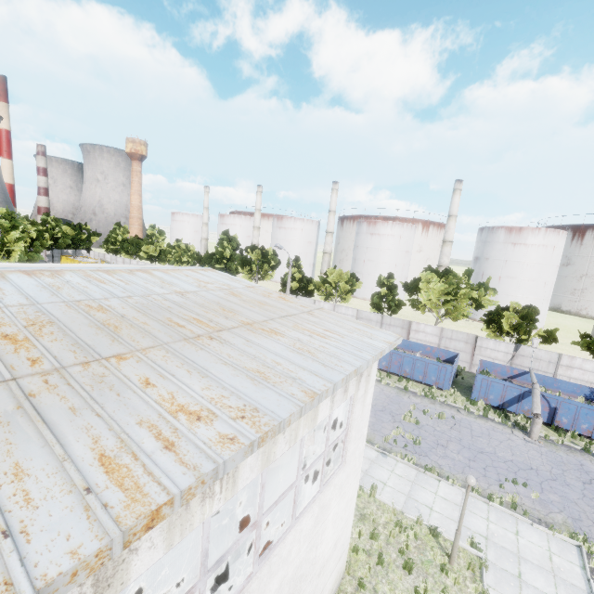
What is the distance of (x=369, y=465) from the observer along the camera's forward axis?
582 inches

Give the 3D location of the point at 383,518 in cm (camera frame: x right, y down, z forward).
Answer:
(345, 880, 1180)

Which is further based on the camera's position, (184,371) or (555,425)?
(555,425)

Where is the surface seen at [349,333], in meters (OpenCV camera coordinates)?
(1.38, 0.97, 7.84)

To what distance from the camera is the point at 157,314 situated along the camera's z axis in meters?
6.59

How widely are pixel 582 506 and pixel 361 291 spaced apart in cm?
5342

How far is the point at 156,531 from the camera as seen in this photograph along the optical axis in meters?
3.01

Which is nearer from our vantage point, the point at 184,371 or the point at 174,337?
the point at 184,371

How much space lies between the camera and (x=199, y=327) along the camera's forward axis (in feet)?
20.8

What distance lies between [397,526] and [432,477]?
4.05 meters

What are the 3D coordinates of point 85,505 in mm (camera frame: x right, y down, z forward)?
(-1683, 1661, 2367)

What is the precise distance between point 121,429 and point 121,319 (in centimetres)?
333

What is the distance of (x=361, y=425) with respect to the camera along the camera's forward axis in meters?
8.19

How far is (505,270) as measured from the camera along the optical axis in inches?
2003

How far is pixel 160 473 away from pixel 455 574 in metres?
12.1

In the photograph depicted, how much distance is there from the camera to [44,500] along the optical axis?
234 cm

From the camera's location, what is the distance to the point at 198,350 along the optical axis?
530 centimetres

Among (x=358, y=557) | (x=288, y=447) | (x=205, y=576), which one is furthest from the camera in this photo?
(x=358, y=557)

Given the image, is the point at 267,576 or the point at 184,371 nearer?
the point at 184,371

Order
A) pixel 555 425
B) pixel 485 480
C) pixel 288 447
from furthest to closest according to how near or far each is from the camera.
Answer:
pixel 555 425
pixel 485 480
pixel 288 447

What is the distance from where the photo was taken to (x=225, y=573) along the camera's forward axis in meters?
9.28

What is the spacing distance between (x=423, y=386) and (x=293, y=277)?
24.7m

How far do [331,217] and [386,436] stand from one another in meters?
57.9
